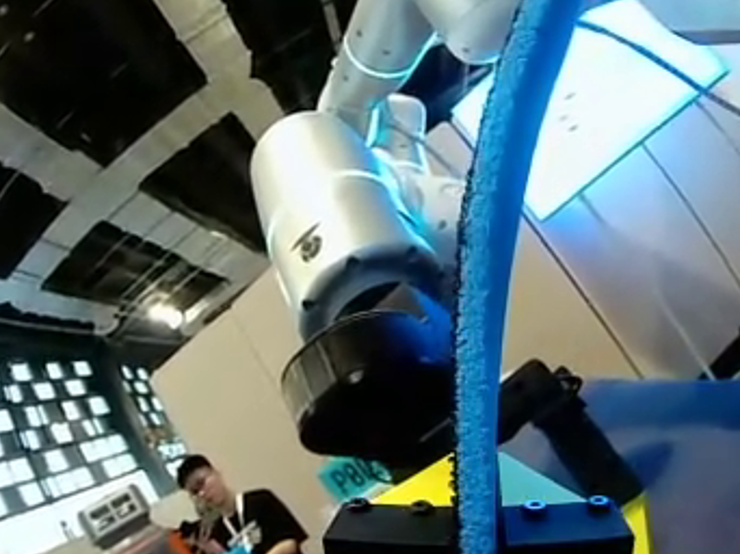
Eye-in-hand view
camera to the point at <169, 293> distance pls
(1) 11.80 meters
(2) 2.56 meters
(3) 4.26 meters
(4) 7.09 meters
(4)
Tell me how far into the scene the point at <628, 195> sits, measured from the camera.
(1) 1.97 meters
(2) 1.13 meters
(3) 6.06 meters
(4) 3.46 meters
(1)
Who's closer to the camera, the point at <219, 260> or the point at <128, 146>?
(1) the point at <128, 146>
(2) the point at <219, 260>
(1)
Can you measure the point at <128, 146> to the point at <706, 358>?
(1) 4.27 meters
(2) 3.00 meters
(3) 6.09 meters
(4) 8.68 meters
(3)
the depth at the point at <706, 358>?
(1) 3.16 meters
(2) 0.59 meters
(3) 1.80 meters
(4) 1.03 meters
(3)
